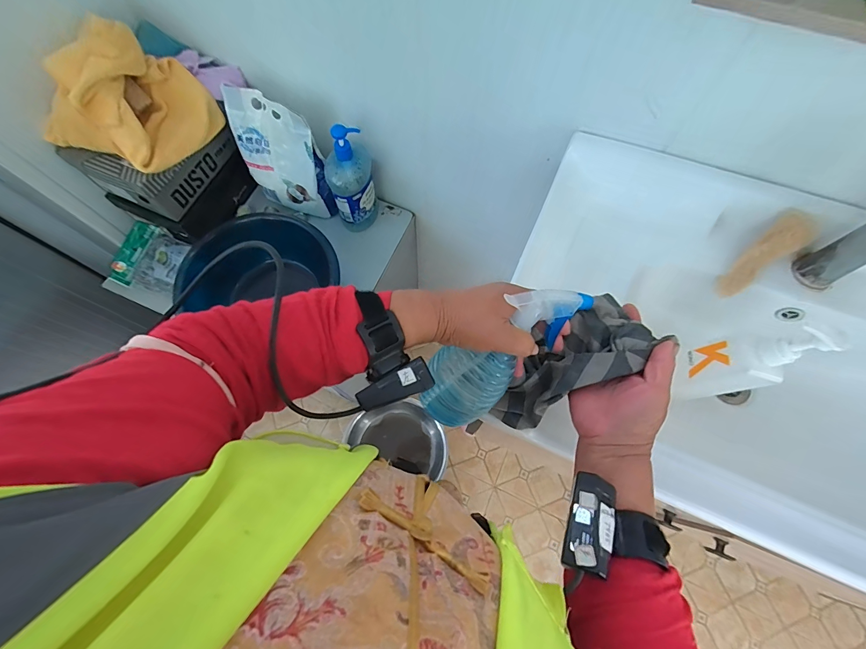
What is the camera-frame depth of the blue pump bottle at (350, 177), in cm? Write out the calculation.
Edge pixels: (341, 124), (357, 231)
Actual size across the line of sight ≈ 24.7 cm
Size in pixels = √((357 - 341)² + (231 - 124)²) = 108 px
Focal length ≈ 370 px
Depth = focal length × actual size / size in pixels = 370 × 24.7 / 108 = 84.6 cm
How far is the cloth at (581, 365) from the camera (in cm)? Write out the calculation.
Edge pixels: (500, 421), (672, 335)
Actual size across the line of sight ≈ 21.1 cm
Size in pixels = √((672 - 500)² + (421 - 335)²) = 192 px
Depth = focal length × actual size / size in pixels = 370 × 21.1 / 192 = 40.7 cm
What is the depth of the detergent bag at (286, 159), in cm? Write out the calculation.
Edge pixels: (221, 85), (335, 214)
Actual size across the line of sight ≈ 38.6 cm
Size in pixels = √((335 - 221)² + (214 - 85)²) = 172 px
Depth = focal length × actual size / size in pixels = 370 × 38.6 / 172 = 83.0 cm
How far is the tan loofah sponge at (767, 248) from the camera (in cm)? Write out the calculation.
Edge pixels: (716, 290), (816, 221)
Actual size across the line of sight ≈ 17.7 cm
Size in pixels = √((816 - 716)² + (290 - 221)²) = 121 px
Depth = focal length × actual size / size in pixels = 370 × 17.7 / 121 = 54.1 cm
